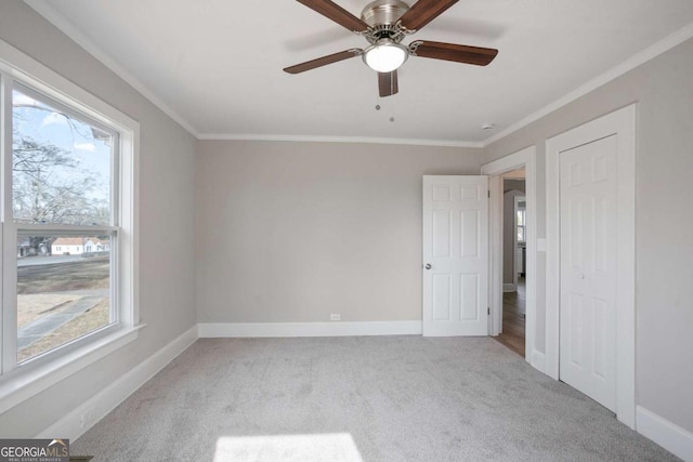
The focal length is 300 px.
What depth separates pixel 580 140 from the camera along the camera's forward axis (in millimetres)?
2490

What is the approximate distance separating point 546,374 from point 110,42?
4415 mm

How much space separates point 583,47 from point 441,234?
2.30 meters

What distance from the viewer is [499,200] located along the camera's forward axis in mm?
3998

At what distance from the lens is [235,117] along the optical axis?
3211 millimetres

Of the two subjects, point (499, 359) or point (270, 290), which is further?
point (270, 290)

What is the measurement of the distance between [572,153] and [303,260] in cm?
303

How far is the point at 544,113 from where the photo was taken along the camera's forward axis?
2.89 metres

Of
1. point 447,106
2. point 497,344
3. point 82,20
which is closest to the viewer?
point 82,20

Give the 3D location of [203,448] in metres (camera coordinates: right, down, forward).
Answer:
(-0.88, 1.34, 1.83)

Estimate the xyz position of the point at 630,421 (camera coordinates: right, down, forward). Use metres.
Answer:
(1.96, 1.31, 2.05)

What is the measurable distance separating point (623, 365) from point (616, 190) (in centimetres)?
126

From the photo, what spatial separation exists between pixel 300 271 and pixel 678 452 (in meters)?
3.41

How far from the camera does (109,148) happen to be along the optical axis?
7.70 ft

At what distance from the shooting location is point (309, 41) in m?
1.93

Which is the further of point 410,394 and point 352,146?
point 352,146

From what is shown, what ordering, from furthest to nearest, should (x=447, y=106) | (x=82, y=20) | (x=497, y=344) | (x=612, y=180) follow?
(x=497, y=344), (x=447, y=106), (x=612, y=180), (x=82, y=20)

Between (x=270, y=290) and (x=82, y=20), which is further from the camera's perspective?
(x=270, y=290)

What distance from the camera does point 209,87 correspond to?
8.37 ft

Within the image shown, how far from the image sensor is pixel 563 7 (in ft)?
5.29

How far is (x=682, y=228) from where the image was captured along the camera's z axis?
1786mm

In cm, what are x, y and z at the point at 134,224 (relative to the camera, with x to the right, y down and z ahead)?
(-176, -5, 246)

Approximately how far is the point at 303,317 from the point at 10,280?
2.74m
